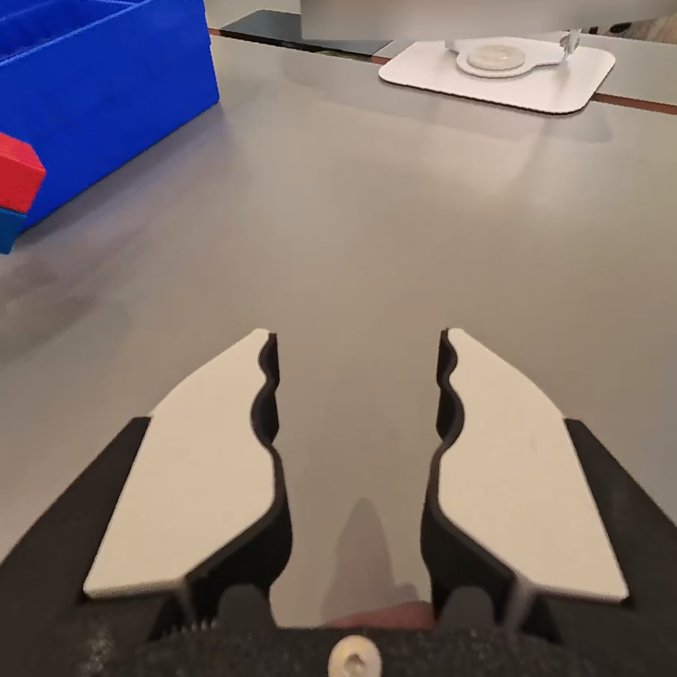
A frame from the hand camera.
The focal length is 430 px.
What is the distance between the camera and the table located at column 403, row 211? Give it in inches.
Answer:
13.5 inches
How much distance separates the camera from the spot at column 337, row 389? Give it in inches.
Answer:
9.6 inches
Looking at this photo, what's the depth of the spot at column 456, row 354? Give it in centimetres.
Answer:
11.1 centimetres
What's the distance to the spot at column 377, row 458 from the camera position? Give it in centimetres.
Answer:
21.3 centimetres
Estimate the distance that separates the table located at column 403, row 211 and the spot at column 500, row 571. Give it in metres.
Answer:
0.313 metres
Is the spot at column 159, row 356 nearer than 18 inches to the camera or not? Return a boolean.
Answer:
true
